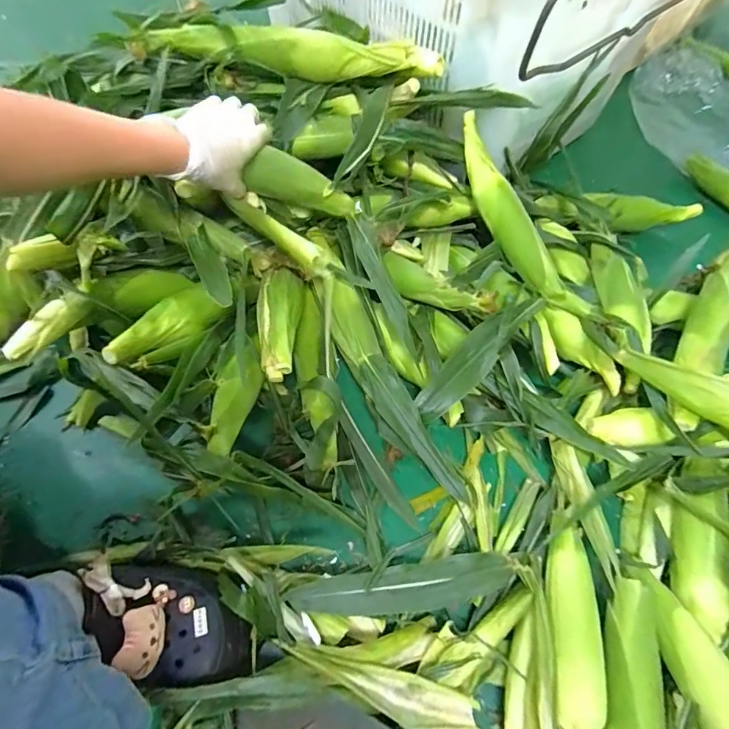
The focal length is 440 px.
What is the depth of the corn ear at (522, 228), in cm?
63.1
